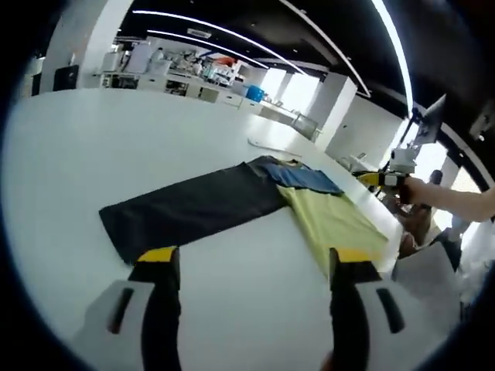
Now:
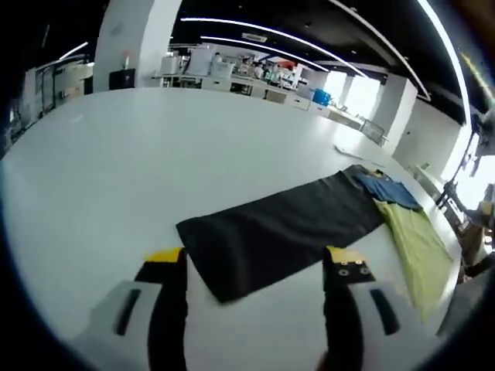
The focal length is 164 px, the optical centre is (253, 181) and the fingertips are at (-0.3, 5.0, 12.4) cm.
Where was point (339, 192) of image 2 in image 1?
[237, 180]
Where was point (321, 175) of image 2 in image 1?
[223, 166]
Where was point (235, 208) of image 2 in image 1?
[145, 195]
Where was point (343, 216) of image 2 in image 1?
[237, 200]
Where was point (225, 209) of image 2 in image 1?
[138, 196]
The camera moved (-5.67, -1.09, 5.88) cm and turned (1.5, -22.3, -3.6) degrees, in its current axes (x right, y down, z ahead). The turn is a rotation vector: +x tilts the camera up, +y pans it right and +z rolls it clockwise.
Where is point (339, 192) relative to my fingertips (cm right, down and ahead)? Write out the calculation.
Same point in image 1: (237, 180)
Lens distortion: too large to triangulate
Depth by eye: about 26.7 cm
Right of the camera: about 15.5 cm
Down from the camera: about 2.0 cm
Offset = (right, down, depth) - fingertips = (15.5, 2.0, 26.7) - (-0.3, 5.0, 12.4) = (15.8, -3.0, 14.3) cm
Between the fingers? no
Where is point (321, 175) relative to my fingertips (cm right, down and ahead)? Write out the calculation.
Same point in image 1: (223, 166)
Lens distortion: too large to triangulate
Depth by eye: about 30.5 cm
Right of the camera: about 13.4 cm
Down from the camera: about -1.2 cm
Offset = (right, down, depth) - fingertips = (13.4, -1.2, 30.5) - (-0.3, 5.0, 12.4) = (13.7, -6.2, 18.1) cm
Between the fingers? no
